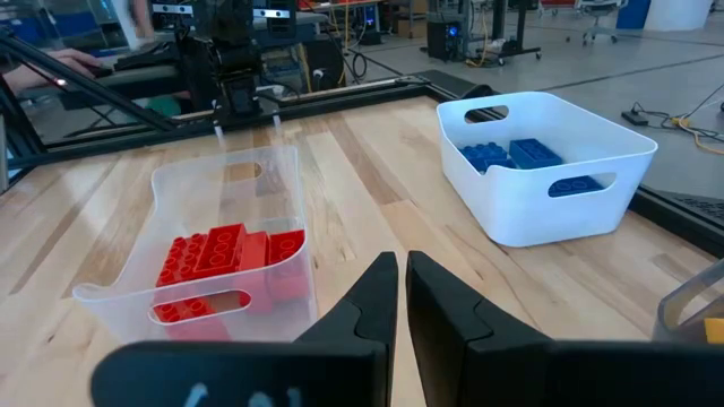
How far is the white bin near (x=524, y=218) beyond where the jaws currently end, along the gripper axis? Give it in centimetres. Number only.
18.8
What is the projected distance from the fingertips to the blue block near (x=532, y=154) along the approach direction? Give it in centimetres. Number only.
31.4
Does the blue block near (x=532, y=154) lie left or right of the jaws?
right
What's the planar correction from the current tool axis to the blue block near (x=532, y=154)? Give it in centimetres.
17.8 to the right, 3.8 down
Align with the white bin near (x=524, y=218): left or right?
right
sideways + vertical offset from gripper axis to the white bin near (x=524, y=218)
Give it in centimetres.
12.2 to the right, 6.4 down
